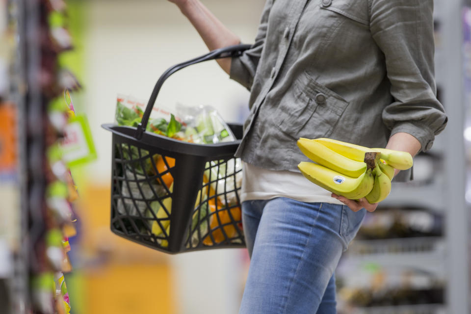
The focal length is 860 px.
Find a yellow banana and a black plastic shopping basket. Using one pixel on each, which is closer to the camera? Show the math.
Yellow banana: at (360, 151), depth ≈ 157.3 cm
Black plastic shopping basket: at (175, 184), depth ≈ 176.7 cm
Compare the depths: 157.3 < 176.7
Closer to the camera: yellow banana
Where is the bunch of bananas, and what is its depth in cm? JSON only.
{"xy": [351, 168], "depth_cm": 156.0}
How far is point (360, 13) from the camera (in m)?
1.66
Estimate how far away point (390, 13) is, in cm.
163.6
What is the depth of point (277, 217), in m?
1.67
